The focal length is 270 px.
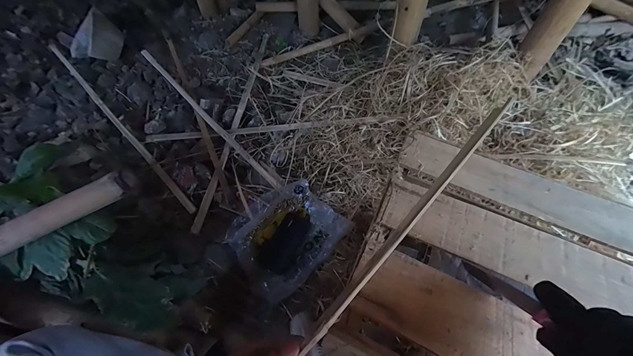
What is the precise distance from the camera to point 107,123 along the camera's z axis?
3.262ft

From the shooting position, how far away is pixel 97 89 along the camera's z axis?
1084mm

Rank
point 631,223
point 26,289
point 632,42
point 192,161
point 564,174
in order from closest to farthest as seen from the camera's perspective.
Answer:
point 631,223, point 26,289, point 564,174, point 192,161, point 632,42

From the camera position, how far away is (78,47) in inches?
48.32

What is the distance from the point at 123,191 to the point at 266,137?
0.50 meters

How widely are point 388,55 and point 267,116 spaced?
0.50m

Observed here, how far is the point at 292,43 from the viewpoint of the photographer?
1.27 meters

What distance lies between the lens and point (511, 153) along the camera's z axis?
774mm

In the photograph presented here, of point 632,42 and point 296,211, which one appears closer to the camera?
point 296,211

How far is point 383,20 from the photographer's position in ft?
4.27

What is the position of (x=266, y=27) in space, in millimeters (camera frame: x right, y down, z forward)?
(-238, -711, 1269)

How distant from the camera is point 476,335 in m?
0.29

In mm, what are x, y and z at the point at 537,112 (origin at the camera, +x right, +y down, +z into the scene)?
(729, -215, 886)

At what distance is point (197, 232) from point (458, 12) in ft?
4.92

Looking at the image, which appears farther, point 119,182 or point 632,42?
point 632,42

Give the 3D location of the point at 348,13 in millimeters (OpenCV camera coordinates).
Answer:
(154, -782, 1275)

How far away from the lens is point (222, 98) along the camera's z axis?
104.9 centimetres

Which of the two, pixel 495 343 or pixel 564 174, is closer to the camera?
pixel 495 343

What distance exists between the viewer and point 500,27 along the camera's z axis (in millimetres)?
1141

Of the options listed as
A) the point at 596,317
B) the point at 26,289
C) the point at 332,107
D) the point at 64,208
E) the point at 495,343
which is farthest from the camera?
the point at 332,107

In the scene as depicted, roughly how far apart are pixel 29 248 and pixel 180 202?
1.054ft

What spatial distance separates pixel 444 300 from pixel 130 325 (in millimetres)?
593

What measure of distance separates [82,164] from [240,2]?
1.01 metres
